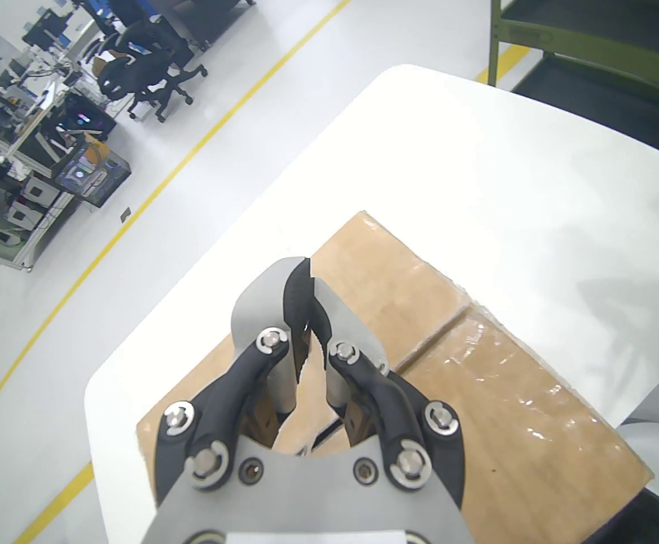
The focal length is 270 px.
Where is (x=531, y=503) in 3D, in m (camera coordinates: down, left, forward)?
(0.121, -0.107, 0.133)

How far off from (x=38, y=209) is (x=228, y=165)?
215.2 centimetres

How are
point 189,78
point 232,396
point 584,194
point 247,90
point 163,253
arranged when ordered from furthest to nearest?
point 189,78, point 247,90, point 163,253, point 584,194, point 232,396

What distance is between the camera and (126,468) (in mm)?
420

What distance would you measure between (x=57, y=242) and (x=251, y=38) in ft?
8.580

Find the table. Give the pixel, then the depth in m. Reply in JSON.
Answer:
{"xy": [497, 166], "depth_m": 0.382}

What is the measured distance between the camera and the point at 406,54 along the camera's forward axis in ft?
4.670

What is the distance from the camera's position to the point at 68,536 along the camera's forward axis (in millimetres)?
1110

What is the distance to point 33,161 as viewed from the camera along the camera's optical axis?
1.972 metres

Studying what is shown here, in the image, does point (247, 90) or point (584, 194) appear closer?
point (584, 194)

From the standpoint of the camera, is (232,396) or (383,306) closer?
(232,396)

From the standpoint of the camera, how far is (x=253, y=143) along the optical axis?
165.1cm

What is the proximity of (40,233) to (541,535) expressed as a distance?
3.647 metres

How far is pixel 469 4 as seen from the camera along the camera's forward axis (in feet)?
4.573

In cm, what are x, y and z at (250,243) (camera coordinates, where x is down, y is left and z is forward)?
(-5.3, 14.9, 50.3)

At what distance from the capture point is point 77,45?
306.2 centimetres

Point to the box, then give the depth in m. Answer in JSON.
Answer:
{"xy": [497, 386], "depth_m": 0.158}

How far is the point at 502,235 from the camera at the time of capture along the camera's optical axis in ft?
1.137

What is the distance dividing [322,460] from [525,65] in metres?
1.660
